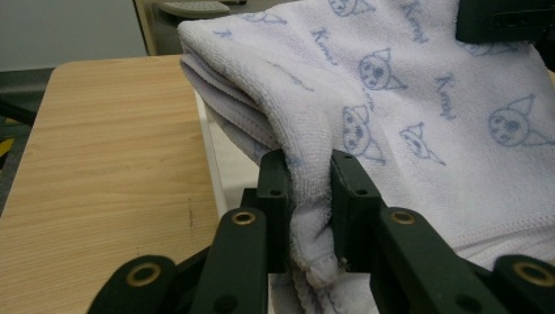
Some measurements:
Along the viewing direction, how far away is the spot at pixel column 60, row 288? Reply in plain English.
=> The spot at pixel column 60, row 288 appears at a camera distance of 0.203 meters.
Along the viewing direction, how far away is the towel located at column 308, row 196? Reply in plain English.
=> The towel located at column 308, row 196 appears at a camera distance of 0.093 meters.
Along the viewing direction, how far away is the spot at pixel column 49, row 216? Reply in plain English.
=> The spot at pixel column 49, row 216 appears at a camera distance of 0.238 meters.
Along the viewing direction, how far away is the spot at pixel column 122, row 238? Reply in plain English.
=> The spot at pixel column 122, row 238 appears at a camera distance of 0.232 meters.
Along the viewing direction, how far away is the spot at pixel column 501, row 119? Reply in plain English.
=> The spot at pixel column 501, row 119 appears at a camera distance of 0.166 meters.
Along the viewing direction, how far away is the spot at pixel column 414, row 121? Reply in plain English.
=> The spot at pixel column 414, row 121 appears at a camera distance of 0.164 meters.
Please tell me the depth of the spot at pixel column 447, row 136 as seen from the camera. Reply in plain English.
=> Seen from the camera, the spot at pixel column 447, row 136 lies at a depth of 0.164 meters.
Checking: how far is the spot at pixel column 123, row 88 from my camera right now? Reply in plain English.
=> The distance from the camera to the spot at pixel column 123, row 88 is 0.360 meters.
